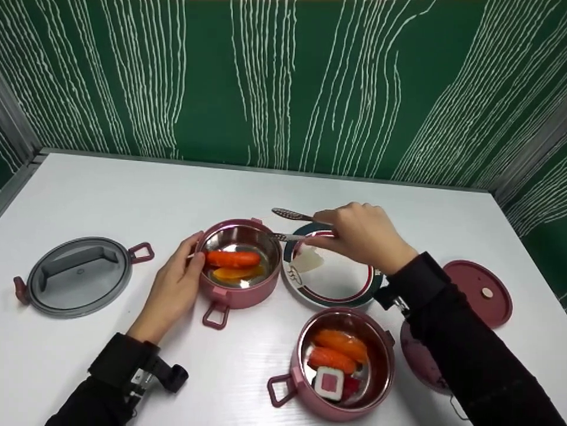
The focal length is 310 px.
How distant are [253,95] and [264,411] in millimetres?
568

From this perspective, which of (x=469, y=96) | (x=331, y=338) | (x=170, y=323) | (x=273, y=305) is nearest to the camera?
(x=170, y=323)

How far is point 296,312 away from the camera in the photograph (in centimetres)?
54.2

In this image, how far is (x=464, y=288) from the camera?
0.606m

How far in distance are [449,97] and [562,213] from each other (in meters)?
0.385

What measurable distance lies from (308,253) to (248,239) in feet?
0.387

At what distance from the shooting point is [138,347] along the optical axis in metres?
0.393

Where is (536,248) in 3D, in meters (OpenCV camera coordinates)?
(0.649, 0.090, 0.753)

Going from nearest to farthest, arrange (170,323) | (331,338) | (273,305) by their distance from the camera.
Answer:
(170,323) → (331,338) → (273,305)

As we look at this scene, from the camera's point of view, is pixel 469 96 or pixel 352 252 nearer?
pixel 352 252

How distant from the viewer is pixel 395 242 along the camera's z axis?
408 millimetres

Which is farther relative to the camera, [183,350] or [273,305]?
[273,305]

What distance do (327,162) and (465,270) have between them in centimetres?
40.7

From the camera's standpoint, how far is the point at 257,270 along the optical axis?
22.42 inches

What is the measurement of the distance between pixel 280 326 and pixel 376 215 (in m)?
0.246

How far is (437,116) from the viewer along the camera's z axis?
692 mm

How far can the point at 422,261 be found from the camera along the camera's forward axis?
15.33 inches

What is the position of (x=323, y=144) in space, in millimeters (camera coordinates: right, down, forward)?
(99, -166, 753)

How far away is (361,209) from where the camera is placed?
17.46 inches

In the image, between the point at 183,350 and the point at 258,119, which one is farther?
the point at 258,119

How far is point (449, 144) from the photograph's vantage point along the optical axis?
0.759 metres

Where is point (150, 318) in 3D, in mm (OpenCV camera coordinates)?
(-173, 138, 420)

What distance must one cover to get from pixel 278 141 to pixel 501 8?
49.3 centimetres
